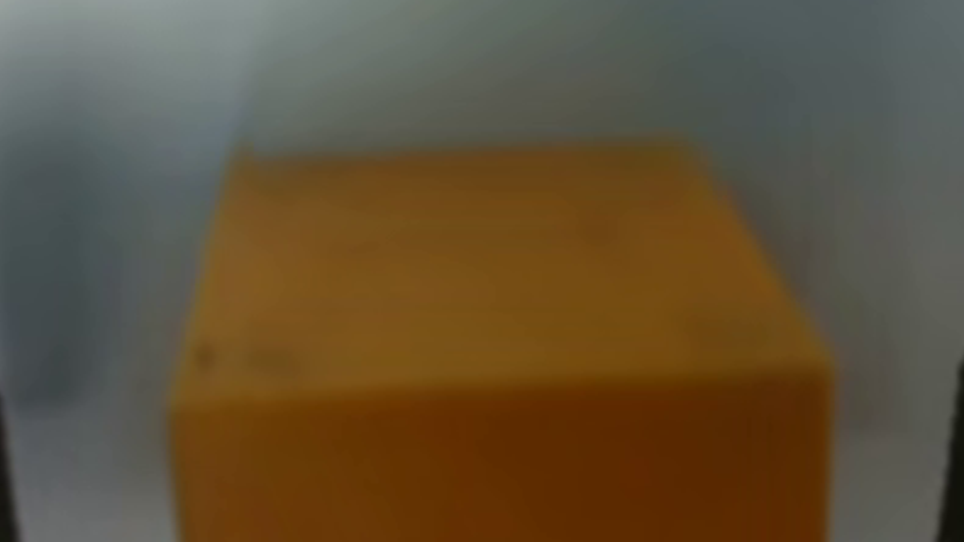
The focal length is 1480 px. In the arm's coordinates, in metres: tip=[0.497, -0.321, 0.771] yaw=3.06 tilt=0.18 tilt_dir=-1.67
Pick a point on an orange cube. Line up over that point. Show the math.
Orange cube: pixel (501, 360)
Where the gripper would land: (446, 436)
Gap right in the image ~ 0.002 m
Gap up in the image ~ 0.018 m
Image right, in the arm's axes = (cos(yaw), sin(yaw)) = (cos(3.06), sin(3.06)) = (-0.997, 0.082)
Image up, in the arm's axes = (-sin(yaw), cos(yaw)) = (-0.082, -0.997)
Move = gap right * image right + gap up * image up = 0.002 * (-0.997, 0.082) + 0.018 * (-0.082, -0.997) = (-0.003, -0.018) m
New position = tip + move = (0.497, -0.321) + (-0.003, -0.018) = (0.494, -0.339) m
Length of the move = sqrt((-0.003)**2 + (-0.018)**2) = 0.018 m
Lined up before moving (within 0.02 m)? 0.018 < 0.02, so yes
